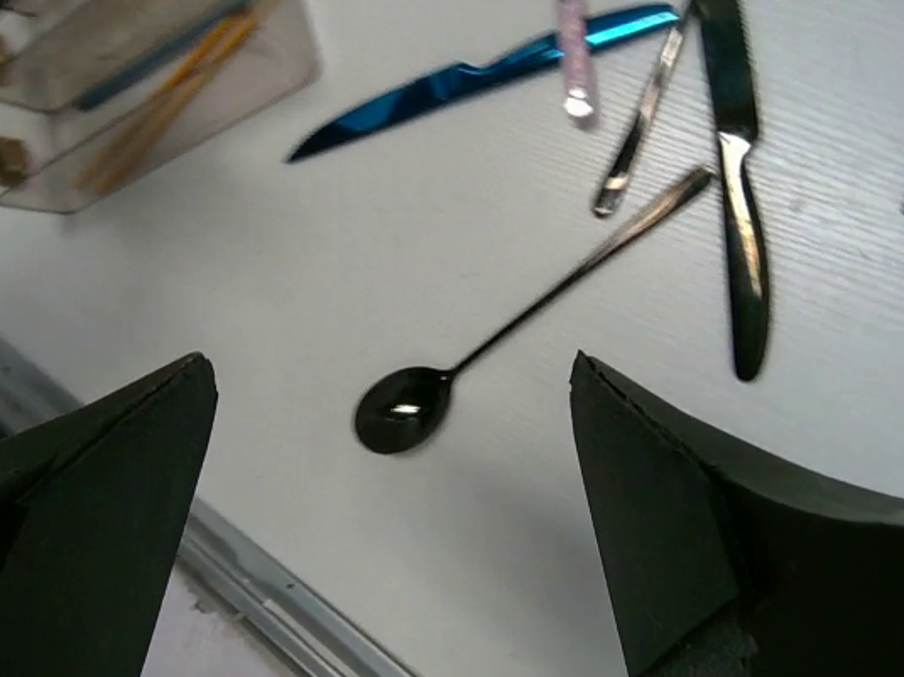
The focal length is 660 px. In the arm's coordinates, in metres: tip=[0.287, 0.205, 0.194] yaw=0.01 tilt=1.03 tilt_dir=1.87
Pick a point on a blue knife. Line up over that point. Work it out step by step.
Blue knife: at (470, 81)
Where the gripper would land: (573, 359)
Gap right in the image ≈ -0.048 m
Gap up in the image ≈ 0.140 m
Image right, in the arm's axes = (cos(yaw), sin(yaw)) = (cos(0.01), sin(0.01)) = (1.000, 0.010)
Image up, in the arm's axes = (-sin(yaw), cos(yaw)) = (-0.010, 1.000)
Move = gap right × image right + gap up × image up = -0.048 × (1.000, 0.010) + 0.140 × (-0.010, 1.000) = (-0.049, 0.140) m
Target = tip + move = (0.287, 0.205) + (-0.049, 0.140) = (0.238, 0.345) m
Length of the move = √((-0.049)² + 0.140²) = 0.148 m
Lined up to begin with (within 0.02 m)? 0.148 ≥ 0.02, so no
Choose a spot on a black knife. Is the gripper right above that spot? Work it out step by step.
Black knife: at (732, 135)
Where the gripper would land: (573, 359)
Gap right in the image ≈ 0.072 m
Gap up in the image ≈ 0.096 m
Image right, in the arm's axes = (cos(yaw), sin(yaw)) = (cos(0.01), sin(0.01)) = (1.000, 0.010)
Image up, in the arm's axes = (-sin(yaw), cos(yaw)) = (-0.010, 1.000)
Move = gap right × image right + gap up × image up = 0.072 × (1.000, 0.010) + 0.096 × (-0.010, 1.000) = (0.071, 0.097) m
Target = tip + move = (0.287, 0.205) + (0.071, 0.097) = (0.358, 0.302) m
Length of the move = √(0.071² + 0.097²) = 0.120 m
Lined up (within 0.02 m)? 0.120 ≥ 0.02, so no
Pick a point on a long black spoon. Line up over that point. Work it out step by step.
Long black spoon: at (399, 409)
Where the gripper would land: (573, 359)
Gap right in the image ≈ -0.081 m
Gap up in the image ≈ -0.025 m
Image right, in the arm's axes = (cos(yaw), sin(yaw)) = (cos(0.01), sin(0.01)) = (1.000, 0.010)
Image up, in the arm's axes = (-sin(yaw), cos(yaw)) = (-0.010, 1.000)
Move = gap right × image right + gap up × image up = -0.081 × (1.000, 0.010) + (-0.025) × (-0.010, 1.000) = (-0.081, -0.026) m
Target = tip + move = (0.287, 0.205) + (-0.081, -0.026) = (0.206, 0.179) m
Length of the move = √((-0.081)² + (-0.026)²) = 0.085 m
Lined up to begin with (within 0.02 m)? 0.085 ≥ 0.02, so no
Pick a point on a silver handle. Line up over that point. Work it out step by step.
Silver handle: at (639, 119)
Where the gripper would land: (573, 359)
Gap right in the image ≈ 0.033 m
Gap up in the image ≈ 0.110 m
Image right, in the arm's axes = (cos(yaw), sin(yaw)) = (cos(0.01), sin(0.01)) = (1.000, 0.010)
Image up, in the arm's axes = (-sin(yaw), cos(yaw)) = (-0.010, 1.000)
Move = gap right × image right + gap up × image up = 0.033 × (1.000, 0.010) + 0.110 × (-0.010, 1.000) = (0.032, 0.110) m
Target = tip + move = (0.287, 0.205) + (0.032, 0.110) = (0.319, 0.315) m
Length of the move = √(0.032² + 0.110²) = 0.115 m
Lined up to begin with (within 0.02 m)? 0.115 ≥ 0.02, so no
